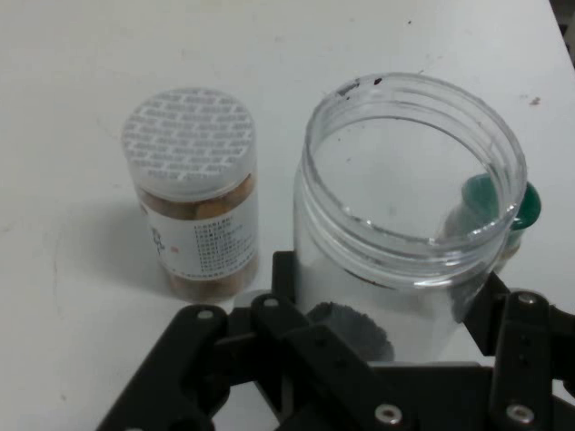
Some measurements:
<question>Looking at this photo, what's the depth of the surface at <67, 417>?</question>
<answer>Roughly 30.0 centimetres</answer>
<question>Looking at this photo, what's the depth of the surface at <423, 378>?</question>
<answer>Roughly 11.5 centimetres</answer>
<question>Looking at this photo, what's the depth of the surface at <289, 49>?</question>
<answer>Roughly 49.5 centimetres</answer>
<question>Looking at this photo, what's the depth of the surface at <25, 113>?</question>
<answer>Roughly 43.7 centimetres</answer>
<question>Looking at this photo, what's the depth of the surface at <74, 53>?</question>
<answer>Roughly 48.3 centimetres</answer>
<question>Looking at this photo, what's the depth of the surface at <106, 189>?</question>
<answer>Roughly 39.3 centimetres</answer>
